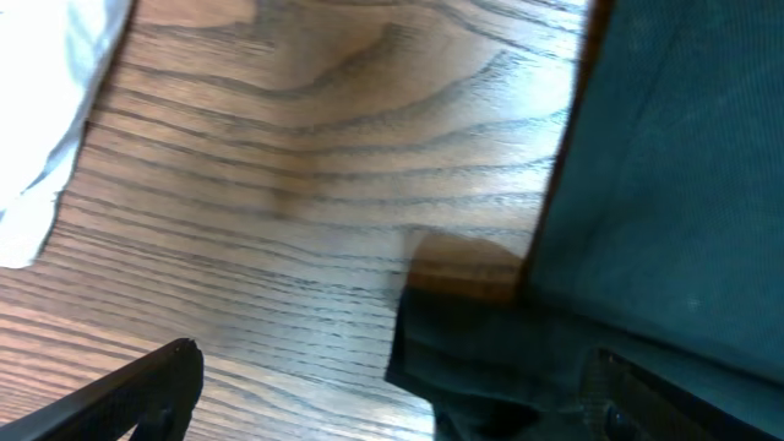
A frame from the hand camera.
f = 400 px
**Give me the side offset to the black garment at (654,287), measured from the fingertips. [centimetres]**
8.2 right

**In the direction the fingers point, how far is the black garment at (654,287) ahead of the jaws (centimetres)?**
3.0

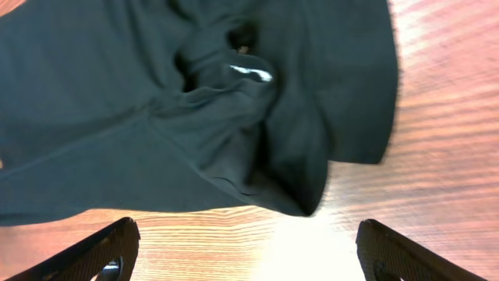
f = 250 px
**Give me the side offset to the black garment at (157,122), measured from the fingertips. [centimetres]**
10.1 left

**In the direction the fingers point, how far is the black garment at (157,122) ahead of the jaws (centimetres)?**
18.9

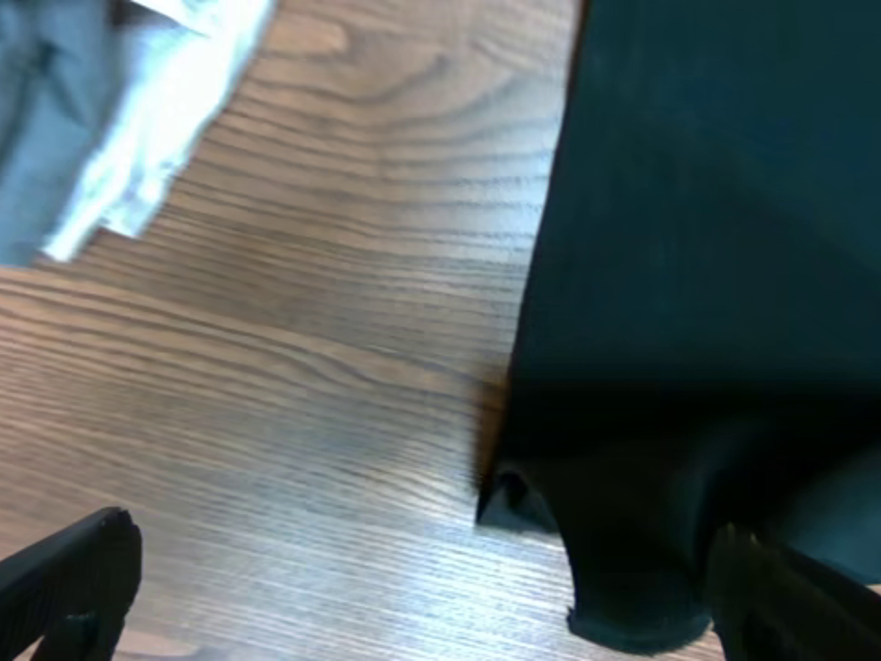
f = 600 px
**Give me the side offset to the black garment at (764,349), measured from the fingertips. [centimetres]**
14.4 right

**In the direction the fingers point, how far is the black garment at (764,349) ahead of the jaws (centimetres)?**
15.3

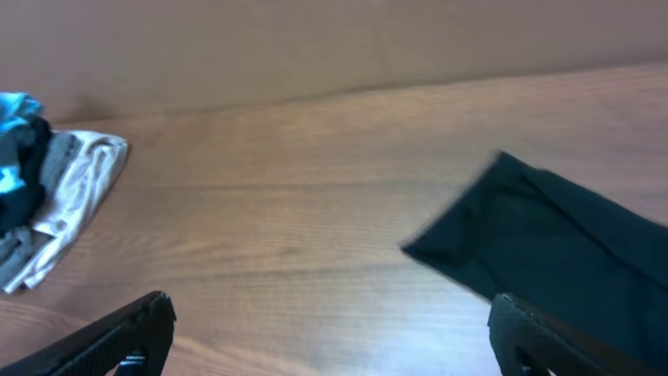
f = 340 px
**Give me the side offset to the black garment at (532,239), measured from the fingertips. [centimetres]**
18.9 right

**In the direction the fingers point, how far is the black garment at (532,239) ahead of the jaws (centimetres)?**
19.8

